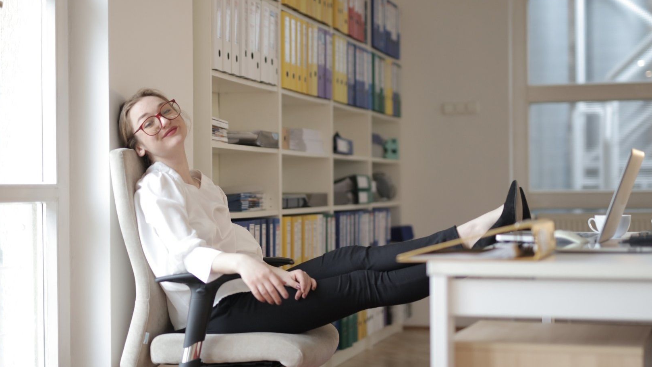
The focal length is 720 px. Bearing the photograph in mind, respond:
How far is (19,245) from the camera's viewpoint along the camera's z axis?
83.3 inches

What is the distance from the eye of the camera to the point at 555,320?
2.61m

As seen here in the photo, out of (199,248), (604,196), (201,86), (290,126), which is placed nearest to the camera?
(199,248)

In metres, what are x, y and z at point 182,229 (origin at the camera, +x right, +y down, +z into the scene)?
(-0.40, 0.13, 2.04)

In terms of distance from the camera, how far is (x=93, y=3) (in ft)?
7.30

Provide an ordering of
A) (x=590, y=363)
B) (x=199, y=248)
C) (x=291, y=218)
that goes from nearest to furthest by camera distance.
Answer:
(x=590, y=363), (x=199, y=248), (x=291, y=218)

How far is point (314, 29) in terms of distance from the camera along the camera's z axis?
3.71 m

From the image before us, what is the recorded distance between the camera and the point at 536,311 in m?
1.42

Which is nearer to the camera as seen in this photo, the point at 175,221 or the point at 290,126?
the point at 175,221

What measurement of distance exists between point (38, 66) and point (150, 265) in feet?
2.27

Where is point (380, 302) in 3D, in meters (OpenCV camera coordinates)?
(0.15, 0.33, 1.99)

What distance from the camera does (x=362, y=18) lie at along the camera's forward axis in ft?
14.4

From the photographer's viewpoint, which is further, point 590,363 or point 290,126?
point 290,126

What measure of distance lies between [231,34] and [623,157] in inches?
125

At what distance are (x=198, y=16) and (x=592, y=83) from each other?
3.17 m

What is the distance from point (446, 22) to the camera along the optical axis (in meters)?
5.03

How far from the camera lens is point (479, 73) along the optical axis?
496 centimetres

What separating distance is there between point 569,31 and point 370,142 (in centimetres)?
171

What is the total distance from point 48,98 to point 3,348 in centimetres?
74

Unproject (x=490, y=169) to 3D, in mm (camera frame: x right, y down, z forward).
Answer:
(1137, -93, 4957)

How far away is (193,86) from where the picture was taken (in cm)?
281

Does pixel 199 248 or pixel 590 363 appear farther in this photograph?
pixel 199 248

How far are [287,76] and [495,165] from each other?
2.08 meters
